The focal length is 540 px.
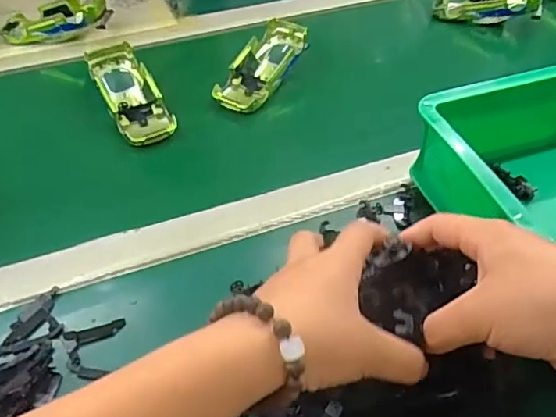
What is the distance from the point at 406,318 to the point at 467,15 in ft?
1.754

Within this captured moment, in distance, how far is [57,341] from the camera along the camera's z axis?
37.9cm

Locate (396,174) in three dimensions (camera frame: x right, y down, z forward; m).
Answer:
(0.107, -0.031, 0.494)

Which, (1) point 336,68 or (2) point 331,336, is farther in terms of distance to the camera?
(1) point 336,68

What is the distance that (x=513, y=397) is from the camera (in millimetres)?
347

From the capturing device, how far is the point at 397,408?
339 mm

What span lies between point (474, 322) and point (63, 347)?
273 mm

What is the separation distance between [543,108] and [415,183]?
0.444 ft

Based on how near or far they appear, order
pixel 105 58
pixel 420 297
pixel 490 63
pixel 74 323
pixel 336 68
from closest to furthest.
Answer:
1. pixel 420 297
2. pixel 74 323
3. pixel 105 58
4. pixel 490 63
5. pixel 336 68

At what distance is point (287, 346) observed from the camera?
8.94 inches

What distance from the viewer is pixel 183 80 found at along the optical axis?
2.582 feet

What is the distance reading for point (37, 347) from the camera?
0.374 meters

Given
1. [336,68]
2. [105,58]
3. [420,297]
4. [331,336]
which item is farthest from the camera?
[336,68]

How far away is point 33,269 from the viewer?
42.0 cm

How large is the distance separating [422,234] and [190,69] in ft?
1.838

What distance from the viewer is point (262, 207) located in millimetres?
473

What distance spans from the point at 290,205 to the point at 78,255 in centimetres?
17.9

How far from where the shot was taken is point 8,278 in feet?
1.354

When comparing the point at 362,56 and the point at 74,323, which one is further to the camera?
the point at 362,56

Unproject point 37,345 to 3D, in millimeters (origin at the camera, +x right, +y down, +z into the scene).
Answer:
(-166, 95, 376)

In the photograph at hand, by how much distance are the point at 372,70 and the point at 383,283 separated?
64.1cm

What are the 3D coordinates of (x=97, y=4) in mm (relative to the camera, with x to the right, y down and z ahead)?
(-206, -233, 620)

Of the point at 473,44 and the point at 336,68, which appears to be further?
the point at 336,68
